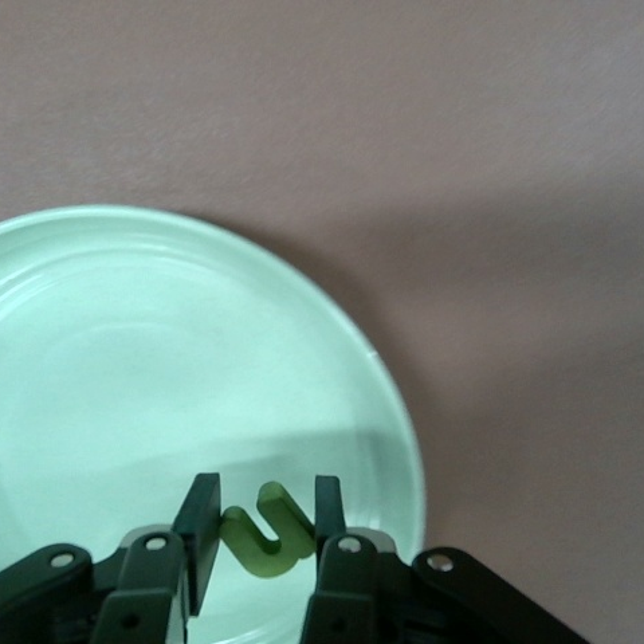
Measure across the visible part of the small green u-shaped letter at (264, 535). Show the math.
Physical size ≈ 2.4 cm
Edge pixels: (235, 557), (299, 509)
Size in the image = √((299 - 235)² + (557 - 509)²) = 80 px
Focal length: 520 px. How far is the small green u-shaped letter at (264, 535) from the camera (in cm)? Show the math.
Distance = focal length · physical size / size in the image = 520 · 2.4 / 80 = 15.6 cm
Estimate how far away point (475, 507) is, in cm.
19.2
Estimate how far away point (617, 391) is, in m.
0.179
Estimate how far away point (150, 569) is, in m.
0.108
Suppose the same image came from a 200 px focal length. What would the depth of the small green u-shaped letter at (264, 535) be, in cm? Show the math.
Distance = focal length · physical size / size in the image = 200 · 2.4 / 80 = 6.0 cm
